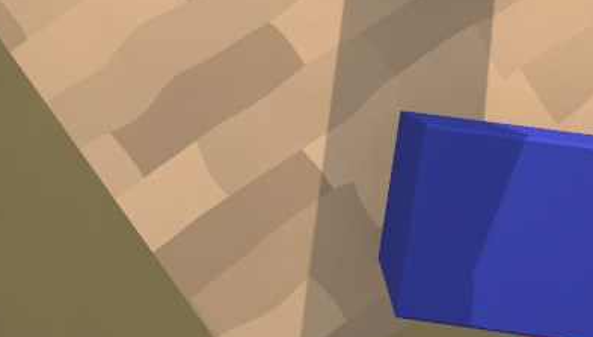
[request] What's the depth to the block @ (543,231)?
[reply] 19.0 cm from the camera.
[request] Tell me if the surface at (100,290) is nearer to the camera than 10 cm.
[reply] no
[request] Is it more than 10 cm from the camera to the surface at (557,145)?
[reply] yes
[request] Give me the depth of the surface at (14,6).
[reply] Approximately 25.0 cm.
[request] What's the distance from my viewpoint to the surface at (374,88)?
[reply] About 24.9 cm.
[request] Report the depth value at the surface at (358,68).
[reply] The surface at (358,68) sits about 24.8 cm away.
